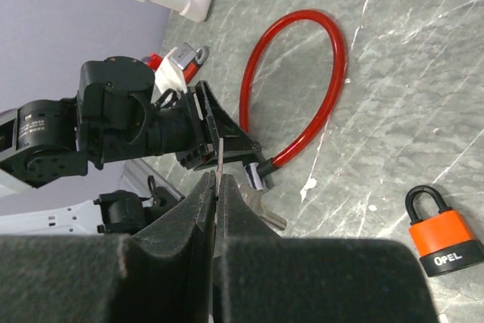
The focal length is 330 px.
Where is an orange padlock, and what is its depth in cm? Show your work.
Location: (450, 248)
Opposite edges: (427, 186), (458, 269)
Apparent size = sqrt((458 - 427)^2 + (269 - 186)^2) = 89 px
True size: about 6.9 cm
Depth = focal length * true size / apparent size = 330 * 6.9 / 89 = 25.6 cm
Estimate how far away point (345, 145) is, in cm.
36.7
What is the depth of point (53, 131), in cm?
32.2
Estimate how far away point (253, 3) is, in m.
0.524
